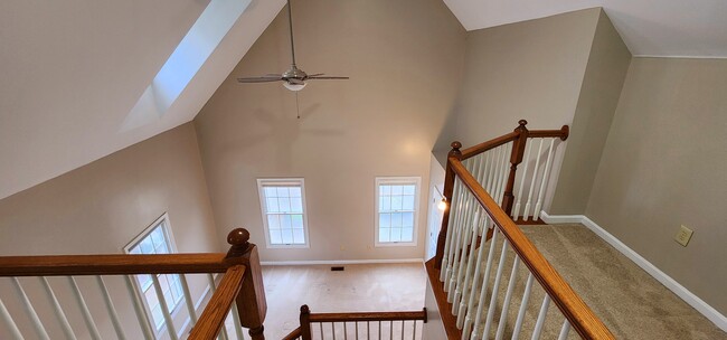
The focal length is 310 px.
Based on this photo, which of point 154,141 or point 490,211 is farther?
point 154,141

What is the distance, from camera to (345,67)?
5.19 metres

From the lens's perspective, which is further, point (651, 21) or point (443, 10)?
point (443, 10)

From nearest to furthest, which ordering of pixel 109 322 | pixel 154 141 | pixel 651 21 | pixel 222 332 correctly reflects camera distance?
pixel 222 332 → pixel 651 21 → pixel 109 322 → pixel 154 141

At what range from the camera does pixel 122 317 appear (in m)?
3.77

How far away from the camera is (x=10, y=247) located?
2641mm

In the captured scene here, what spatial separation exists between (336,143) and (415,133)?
1.47 meters

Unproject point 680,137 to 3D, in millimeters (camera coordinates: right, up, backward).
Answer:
(2296, 239, -2242)

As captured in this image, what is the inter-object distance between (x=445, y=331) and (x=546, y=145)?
2051 mm

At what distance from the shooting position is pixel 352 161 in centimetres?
586

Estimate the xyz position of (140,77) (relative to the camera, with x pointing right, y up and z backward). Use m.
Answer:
(-2.00, 0.83, -2.78)

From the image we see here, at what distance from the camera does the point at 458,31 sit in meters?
5.12

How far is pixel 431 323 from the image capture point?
2682mm

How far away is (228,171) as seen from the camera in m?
5.88

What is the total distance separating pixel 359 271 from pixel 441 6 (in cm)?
513

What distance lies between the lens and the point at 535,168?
10.2 feet

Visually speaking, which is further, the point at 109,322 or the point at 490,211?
the point at 109,322

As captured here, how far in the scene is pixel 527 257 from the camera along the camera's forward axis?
47.9 inches

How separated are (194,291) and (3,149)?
12.9ft

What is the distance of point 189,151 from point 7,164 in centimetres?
320

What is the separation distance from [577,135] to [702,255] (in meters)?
1.20

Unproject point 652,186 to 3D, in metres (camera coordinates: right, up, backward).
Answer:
(2.30, -0.13, -2.46)

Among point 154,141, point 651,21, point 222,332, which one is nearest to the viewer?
point 222,332
